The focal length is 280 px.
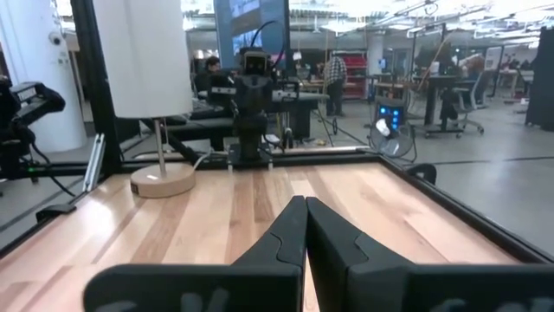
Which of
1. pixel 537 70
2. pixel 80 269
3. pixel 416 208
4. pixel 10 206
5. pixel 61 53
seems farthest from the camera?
pixel 537 70

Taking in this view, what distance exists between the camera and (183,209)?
54.0cm

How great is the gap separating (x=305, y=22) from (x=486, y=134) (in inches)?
132.32

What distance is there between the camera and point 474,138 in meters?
4.295

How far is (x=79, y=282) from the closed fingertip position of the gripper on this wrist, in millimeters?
384

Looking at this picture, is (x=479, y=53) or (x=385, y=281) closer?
(x=385, y=281)

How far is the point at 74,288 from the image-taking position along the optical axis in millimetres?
343

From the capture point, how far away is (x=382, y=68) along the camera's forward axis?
14.862ft

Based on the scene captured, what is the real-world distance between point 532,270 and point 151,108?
0.577 m

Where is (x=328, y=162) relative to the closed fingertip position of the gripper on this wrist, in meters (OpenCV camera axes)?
(0.132, -0.004, 0.680)

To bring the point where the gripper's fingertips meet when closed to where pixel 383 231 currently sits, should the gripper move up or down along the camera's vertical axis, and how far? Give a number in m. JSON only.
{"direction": "down", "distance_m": 0.103}

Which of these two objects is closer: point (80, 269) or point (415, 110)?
point (80, 269)

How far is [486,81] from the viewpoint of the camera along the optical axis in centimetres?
440.7

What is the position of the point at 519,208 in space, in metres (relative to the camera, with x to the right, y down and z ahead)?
(1.955, 0.413, 2.245)

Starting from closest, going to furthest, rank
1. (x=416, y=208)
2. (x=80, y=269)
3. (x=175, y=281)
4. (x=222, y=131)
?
(x=175, y=281) → (x=80, y=269) → (x=416, y=208) → (x=222, y=131)

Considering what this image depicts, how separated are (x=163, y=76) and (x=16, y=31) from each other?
4082 millimetres

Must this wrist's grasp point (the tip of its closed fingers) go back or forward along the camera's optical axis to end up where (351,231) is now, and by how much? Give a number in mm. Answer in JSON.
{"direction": "back", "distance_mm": 34}

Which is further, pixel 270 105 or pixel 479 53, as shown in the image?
pixel 479 53

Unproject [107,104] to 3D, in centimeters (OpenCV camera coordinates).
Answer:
(-41.2, -12.8, 67.6)

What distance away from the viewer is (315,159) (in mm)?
787

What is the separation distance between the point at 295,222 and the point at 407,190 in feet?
1.962

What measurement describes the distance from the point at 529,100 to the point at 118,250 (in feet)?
19.450

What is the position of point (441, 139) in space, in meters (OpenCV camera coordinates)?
(2.490, -0.262, 4.235)

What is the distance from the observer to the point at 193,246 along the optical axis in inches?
16.72

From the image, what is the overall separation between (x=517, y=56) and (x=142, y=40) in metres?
5.640

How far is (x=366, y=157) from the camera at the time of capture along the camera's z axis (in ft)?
2.628

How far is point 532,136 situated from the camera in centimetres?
425.5
